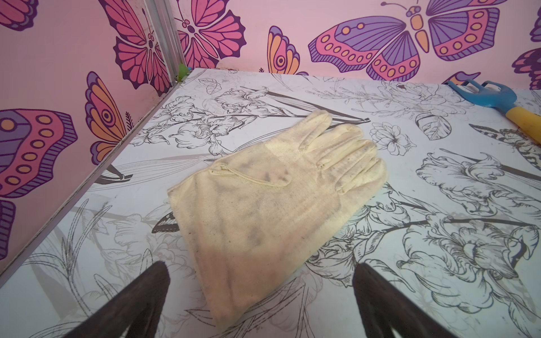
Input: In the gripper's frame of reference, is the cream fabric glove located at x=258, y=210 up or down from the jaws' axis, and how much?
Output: Down by 3.3 centimeters.
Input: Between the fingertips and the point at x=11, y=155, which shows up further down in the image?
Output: The fingertips.
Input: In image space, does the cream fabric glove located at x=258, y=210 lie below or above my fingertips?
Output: Above.
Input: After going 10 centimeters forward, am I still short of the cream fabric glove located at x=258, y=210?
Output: No.
